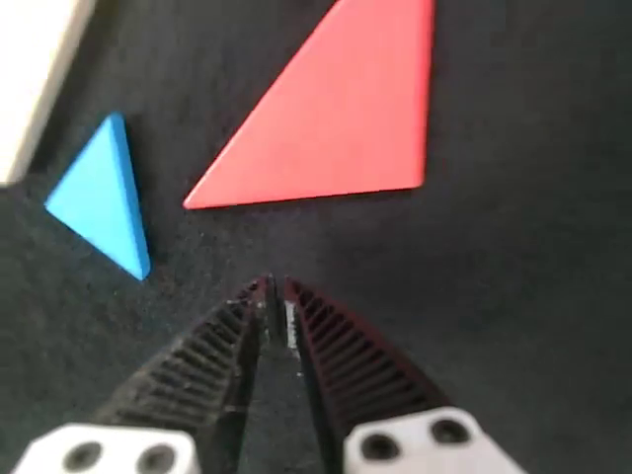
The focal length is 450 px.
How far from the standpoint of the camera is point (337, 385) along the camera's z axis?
0.296ft

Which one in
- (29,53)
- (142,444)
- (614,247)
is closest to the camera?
(142,444)

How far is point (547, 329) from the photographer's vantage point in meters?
0.157

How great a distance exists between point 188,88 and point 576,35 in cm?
10.7

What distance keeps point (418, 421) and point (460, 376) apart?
94 mm

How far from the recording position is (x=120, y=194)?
0.422 ft

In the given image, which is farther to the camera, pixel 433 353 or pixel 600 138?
pixel 433 353

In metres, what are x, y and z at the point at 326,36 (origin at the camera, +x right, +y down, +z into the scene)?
(0.004, -0.052, 0.119)

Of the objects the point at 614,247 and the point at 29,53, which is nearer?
the point at 29,53

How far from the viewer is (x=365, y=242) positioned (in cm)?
14.4

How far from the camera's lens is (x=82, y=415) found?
16.4cm

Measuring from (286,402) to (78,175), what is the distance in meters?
0.101

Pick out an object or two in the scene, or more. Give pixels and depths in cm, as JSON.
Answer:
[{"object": "red triangle", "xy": [335, 123], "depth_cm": 12.7}, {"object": "blue triangle", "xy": [101, 194], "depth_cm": 12.8}]

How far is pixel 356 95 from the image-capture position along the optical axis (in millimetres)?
125

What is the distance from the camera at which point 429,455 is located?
0.240 ft

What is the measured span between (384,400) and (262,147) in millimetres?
77

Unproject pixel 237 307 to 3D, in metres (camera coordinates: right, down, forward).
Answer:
(-0.018, 0.020, 0.113)

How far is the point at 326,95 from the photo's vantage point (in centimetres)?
12.5
